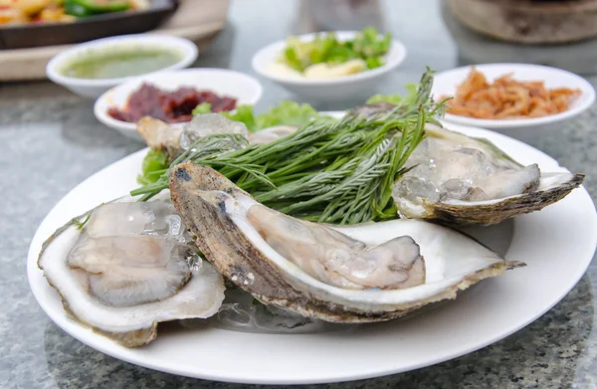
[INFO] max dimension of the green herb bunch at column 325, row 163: 5.2 inches
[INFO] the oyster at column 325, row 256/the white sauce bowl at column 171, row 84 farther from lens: the white sauce bowl
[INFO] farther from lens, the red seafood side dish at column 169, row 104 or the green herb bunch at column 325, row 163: the red seafood side dish
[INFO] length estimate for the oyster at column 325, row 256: 4.8 inches
